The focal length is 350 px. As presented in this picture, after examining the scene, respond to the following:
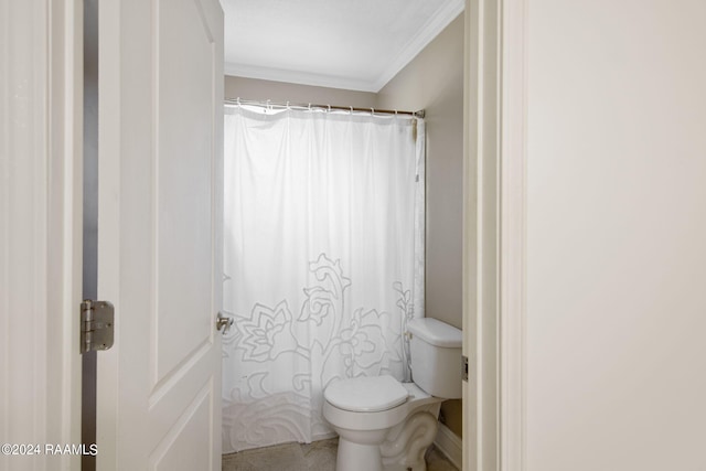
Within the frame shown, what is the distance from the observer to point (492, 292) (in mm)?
770

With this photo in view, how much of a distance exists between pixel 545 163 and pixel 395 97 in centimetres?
222

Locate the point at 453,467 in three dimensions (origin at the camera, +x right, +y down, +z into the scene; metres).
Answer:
(0.56, 1.29, 1.93)

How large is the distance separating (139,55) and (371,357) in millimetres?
2037

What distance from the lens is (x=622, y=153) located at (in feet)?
3.00

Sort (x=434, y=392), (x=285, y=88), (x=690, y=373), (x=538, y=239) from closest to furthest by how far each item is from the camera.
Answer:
1. (x=538, y=239)
2. (x=690, y=373)
3. (x=434, y=392)
4. (x=285, y=88)

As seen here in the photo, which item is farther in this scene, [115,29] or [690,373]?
[690,373]

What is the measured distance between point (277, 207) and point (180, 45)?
1.32 meters

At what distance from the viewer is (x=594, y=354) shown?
88cm

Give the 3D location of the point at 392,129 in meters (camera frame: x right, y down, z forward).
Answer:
(0.26, -0.71, 2.32)

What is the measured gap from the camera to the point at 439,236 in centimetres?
218

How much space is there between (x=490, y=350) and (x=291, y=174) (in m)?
1.69

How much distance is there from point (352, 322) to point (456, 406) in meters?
0.77

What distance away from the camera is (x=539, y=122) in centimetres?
81

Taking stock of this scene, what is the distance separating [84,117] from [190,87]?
1.19ft

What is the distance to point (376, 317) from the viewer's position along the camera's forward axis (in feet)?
7.52

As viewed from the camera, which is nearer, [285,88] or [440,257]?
[440,257]

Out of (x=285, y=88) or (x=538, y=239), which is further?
(x=285, y=88)

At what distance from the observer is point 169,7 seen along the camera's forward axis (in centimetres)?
82

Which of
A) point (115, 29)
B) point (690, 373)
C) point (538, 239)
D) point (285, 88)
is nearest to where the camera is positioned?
point (115, 29)

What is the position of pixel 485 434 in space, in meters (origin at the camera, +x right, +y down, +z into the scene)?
(0.30, 0.45, 0.79)

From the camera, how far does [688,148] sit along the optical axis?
1.00 metres

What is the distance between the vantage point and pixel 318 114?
2.21m
